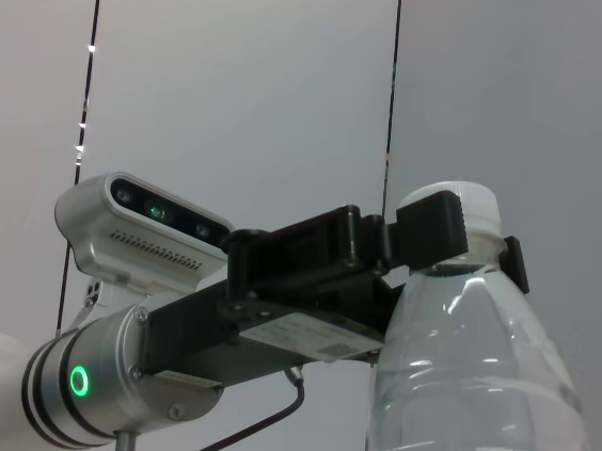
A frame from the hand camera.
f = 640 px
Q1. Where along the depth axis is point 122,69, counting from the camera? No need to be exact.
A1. 0.79 m.

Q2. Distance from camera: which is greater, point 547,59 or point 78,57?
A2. Point 78,57.

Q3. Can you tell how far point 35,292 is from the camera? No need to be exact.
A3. 0.74 m.

